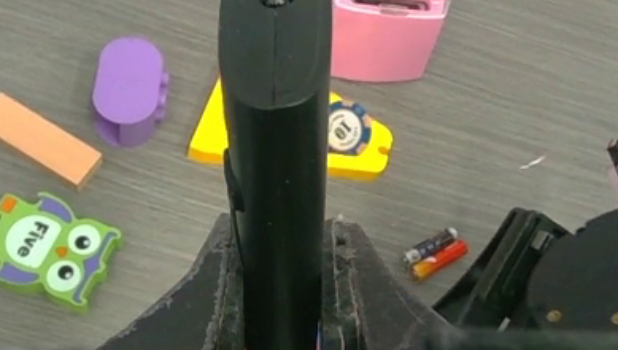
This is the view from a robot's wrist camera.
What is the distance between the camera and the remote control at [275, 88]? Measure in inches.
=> 3.2
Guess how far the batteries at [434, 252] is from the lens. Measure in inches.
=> 17.6
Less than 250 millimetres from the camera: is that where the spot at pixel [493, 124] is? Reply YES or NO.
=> NO
